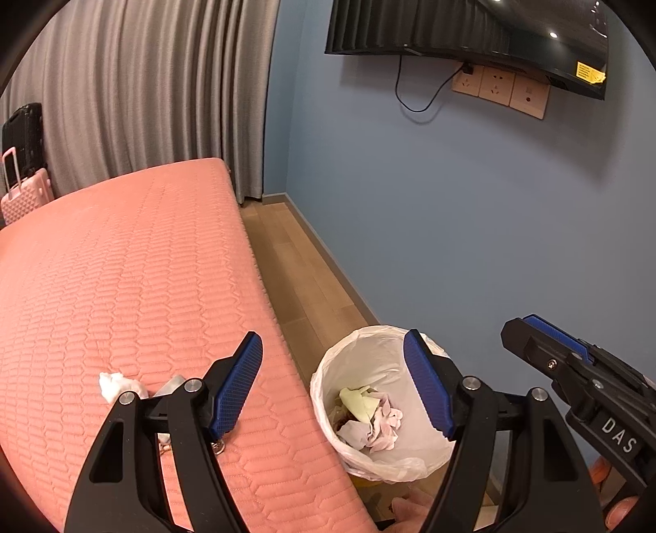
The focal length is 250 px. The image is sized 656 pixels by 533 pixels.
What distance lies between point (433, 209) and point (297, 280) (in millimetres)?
739

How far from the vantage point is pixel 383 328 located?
0.407 m

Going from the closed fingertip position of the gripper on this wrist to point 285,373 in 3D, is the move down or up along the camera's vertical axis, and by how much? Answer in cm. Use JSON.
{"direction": "down", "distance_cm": 12.1}

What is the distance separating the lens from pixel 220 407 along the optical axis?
6.7 cm

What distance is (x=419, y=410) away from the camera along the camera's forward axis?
1.397ft

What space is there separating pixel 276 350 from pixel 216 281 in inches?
7.38

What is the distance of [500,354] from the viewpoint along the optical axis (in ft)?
1.695

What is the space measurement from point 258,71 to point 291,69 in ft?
0.642

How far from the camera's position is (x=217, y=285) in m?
0.445

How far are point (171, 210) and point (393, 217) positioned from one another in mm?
698

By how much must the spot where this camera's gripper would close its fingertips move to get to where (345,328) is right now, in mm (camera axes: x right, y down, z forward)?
(57, 212, 885)

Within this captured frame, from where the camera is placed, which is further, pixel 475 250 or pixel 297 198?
pixel 297 198

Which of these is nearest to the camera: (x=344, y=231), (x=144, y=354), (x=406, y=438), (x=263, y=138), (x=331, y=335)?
(x=144, y=354)

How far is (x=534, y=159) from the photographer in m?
0.345

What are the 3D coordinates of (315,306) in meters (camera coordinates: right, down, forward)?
(-0.073, 0.167, 1.085)

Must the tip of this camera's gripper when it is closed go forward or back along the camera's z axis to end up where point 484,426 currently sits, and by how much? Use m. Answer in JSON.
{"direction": "back", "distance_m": 0.079}

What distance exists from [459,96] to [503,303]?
51.1 centimetres

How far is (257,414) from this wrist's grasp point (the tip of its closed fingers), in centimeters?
24.4

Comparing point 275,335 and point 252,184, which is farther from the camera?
point 252,184

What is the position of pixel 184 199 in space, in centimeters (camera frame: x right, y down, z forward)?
(-46.6, -21.5, 67.9)

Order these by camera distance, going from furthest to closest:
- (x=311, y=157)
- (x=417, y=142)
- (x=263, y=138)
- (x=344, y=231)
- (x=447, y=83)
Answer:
(x=263, y=138) → (x=311, y=157) → (x=344, y=231) → (x=417, y=142) → (x=447, y=83)

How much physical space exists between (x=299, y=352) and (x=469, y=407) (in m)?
0.899

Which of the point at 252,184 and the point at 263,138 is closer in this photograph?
the point at 263,138

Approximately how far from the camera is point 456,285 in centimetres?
62.7

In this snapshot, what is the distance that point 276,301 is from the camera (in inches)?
42.61

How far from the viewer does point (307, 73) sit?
106.4 cm

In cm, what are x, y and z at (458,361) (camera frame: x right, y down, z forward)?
(38.0, 28.1, 65.8)
